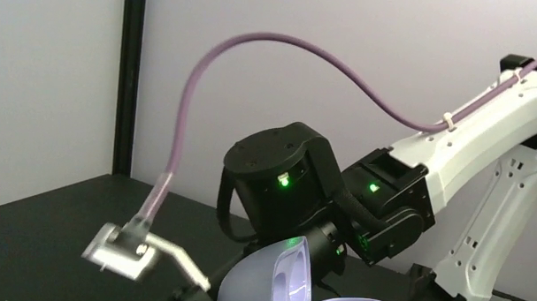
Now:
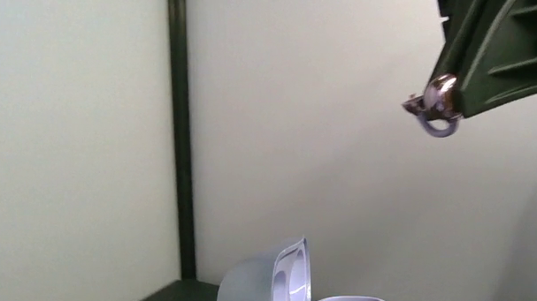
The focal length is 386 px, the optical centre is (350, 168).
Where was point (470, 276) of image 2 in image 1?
hidden
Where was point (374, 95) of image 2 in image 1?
[338, 27]
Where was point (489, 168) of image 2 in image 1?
[431, 118]
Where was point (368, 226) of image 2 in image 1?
hidden
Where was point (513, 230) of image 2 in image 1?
hidden
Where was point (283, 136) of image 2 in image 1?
[241, 49]
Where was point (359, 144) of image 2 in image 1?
[315, 72]
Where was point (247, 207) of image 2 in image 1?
[192, 115]
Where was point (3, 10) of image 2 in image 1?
out of view
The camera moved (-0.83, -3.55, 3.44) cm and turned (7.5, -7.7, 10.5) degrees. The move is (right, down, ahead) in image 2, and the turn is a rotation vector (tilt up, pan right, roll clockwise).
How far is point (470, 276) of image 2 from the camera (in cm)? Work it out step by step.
In image 1: hidden, so can't triangulate
Estimated depth ≈ 72.0 cm
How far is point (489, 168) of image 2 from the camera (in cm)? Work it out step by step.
In image 1: (431, 118)
Lens distortion: small
Without the rotation = (431, 118) rotated by (-7.5, 7.7, -10.5) degrees = (479, 149)
Shift in y = 149 − 168 = -19 px
Pixels from centre = 149 − 168 = -19 px
Depth = (focal length × move down − pixels from centre × move ahead) ÷ shift = (386 × (-3.55) − (-19) × 3.44) ÷ (-19) = (-1370.3 − (-65.36)) ÷ (-19) = -1304.94 ÷ (-19) = 68.7 cm
